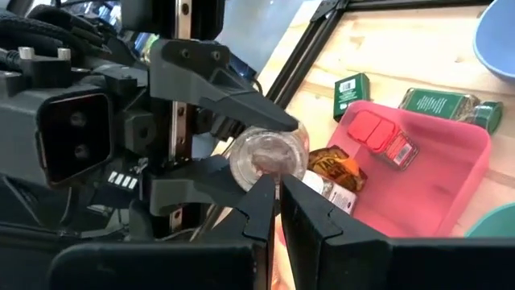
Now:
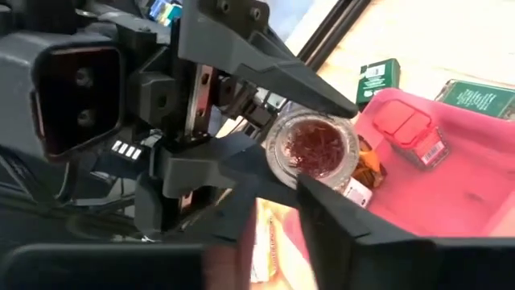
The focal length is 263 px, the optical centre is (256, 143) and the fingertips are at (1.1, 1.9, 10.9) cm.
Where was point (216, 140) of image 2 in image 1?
[198, 163]
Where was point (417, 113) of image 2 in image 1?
[383, 121]
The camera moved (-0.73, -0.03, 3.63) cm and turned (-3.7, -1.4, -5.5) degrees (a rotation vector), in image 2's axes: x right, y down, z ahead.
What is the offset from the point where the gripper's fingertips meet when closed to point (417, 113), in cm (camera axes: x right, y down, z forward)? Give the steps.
Match in image 1: (383, 121)
Lens distortion: small
Corrected for the turn = (383, 121) rotated by (3.7, 1.4, 5.5) degrees = (394, 116)
Parallax in x = 394 - 417 = -23 px
Pixels from centre = 394 - 256 = 138 px
Depth = (focal length · move right - pixels from centre · move ahead) / parallax = (263 · (-0.73) - 138 · 3.63) / (-23) = (-191.99 - 500.94) / (-23) = -692.93 / (-23) = 30.1 cm
Right of the camera ≈ 18.6 cm
Down from the camera ≈ -3.4 cm
Offset = (right, down, depth) - fingertips = (18.6, -3.4, 30.1) - (1.1, 1.9, 10.9) = (17.5, -5.3, 19.2) cm
Between the fingers? no
